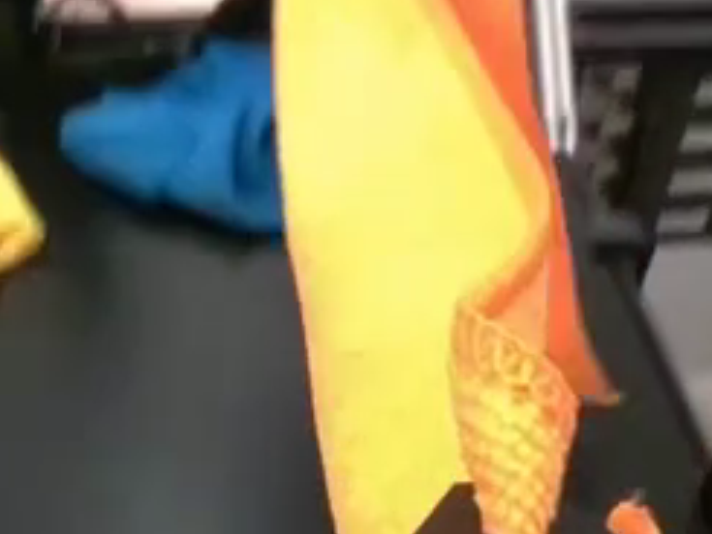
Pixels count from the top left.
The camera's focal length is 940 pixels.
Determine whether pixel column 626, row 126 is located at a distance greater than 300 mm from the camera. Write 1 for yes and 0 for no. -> 1
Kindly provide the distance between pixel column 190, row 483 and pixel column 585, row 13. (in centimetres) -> About 49.5 cm
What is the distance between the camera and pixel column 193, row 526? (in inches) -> About 16.2 in
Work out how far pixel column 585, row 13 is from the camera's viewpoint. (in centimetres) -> About 73.8 cm
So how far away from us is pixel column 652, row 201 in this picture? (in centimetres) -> About 78.6 cm
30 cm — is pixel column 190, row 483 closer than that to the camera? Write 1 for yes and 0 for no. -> 0
